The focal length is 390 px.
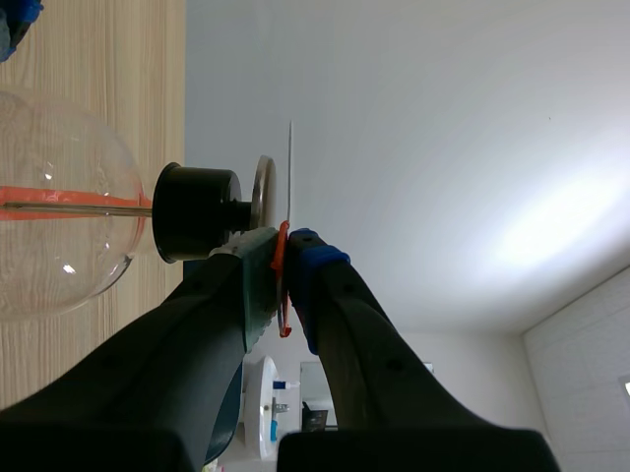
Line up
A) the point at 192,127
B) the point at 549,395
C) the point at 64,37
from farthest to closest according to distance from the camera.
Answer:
the point at 549,395, the point at 192,127, the point at 64,37

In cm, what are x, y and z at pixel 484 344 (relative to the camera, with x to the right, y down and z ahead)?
(121.9, 82.5, 284.8)

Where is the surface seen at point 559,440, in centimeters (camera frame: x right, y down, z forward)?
(152.0, 131.4, 241.9)

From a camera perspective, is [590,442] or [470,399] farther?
[470,399]

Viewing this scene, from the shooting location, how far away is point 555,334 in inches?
98.05

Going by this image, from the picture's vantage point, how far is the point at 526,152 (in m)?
1.30

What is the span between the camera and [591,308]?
7.188 ft

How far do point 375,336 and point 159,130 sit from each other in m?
0.42

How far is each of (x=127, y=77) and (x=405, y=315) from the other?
8.119 feet

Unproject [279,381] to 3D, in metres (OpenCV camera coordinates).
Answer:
(-0.293, 1.033, 2.695)

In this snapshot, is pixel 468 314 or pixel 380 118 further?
pixel 468 314

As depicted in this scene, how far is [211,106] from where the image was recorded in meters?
1.12

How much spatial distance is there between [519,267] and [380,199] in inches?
38.45

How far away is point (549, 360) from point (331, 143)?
227.5 cm

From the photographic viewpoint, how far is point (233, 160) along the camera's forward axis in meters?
1.33

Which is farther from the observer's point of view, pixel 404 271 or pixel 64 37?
pixel 404 271

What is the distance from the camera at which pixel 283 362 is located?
2.78 metres

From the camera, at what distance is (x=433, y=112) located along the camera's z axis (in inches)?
45.61

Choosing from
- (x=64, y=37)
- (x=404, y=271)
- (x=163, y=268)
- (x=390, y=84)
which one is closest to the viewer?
(x=64, y=37)

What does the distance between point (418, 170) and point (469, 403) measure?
2.00 metres

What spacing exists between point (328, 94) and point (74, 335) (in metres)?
0.96

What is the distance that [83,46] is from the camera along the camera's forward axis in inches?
10.83

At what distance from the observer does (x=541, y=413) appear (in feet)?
8.55
